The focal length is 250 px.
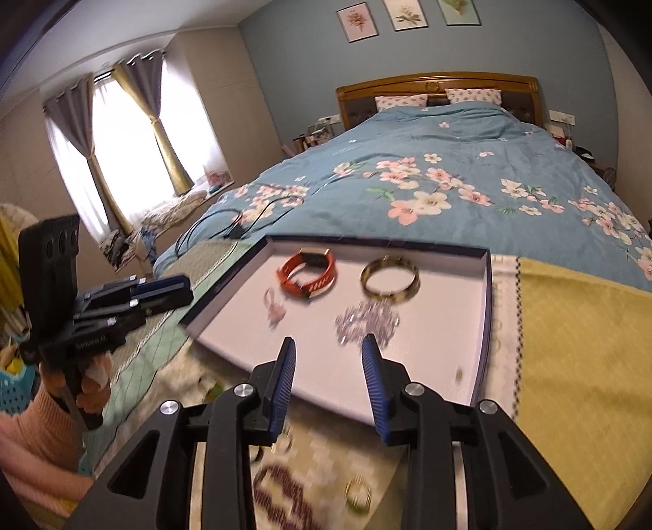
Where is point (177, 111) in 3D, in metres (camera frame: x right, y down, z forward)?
(-1.548, -1.767, 1.789)

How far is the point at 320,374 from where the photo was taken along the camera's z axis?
0.20 meters

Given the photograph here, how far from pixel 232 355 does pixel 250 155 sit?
2674mm

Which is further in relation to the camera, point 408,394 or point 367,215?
point 367,215

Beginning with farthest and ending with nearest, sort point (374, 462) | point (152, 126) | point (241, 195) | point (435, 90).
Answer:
1. point (152, 126)
2. point (435, 90)
3. point (241, 195)
4. point (374, 462)

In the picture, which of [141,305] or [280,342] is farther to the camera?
[280,342]

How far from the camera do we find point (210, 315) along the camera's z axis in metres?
0.29

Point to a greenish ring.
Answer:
[357,495]

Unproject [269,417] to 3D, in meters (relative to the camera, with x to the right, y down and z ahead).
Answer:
(-0.018, 0.043, 0.070)

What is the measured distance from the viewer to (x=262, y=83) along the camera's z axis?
2143mm

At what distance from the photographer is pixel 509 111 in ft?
3.75

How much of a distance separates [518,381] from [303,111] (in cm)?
285.0

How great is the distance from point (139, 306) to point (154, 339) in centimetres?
19.4

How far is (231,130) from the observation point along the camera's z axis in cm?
208.3

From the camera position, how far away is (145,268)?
169.5 cm

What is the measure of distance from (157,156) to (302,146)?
59.60 inches

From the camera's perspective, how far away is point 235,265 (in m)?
0.32

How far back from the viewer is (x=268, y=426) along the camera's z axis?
67 mm

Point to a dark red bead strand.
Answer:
(285,491)
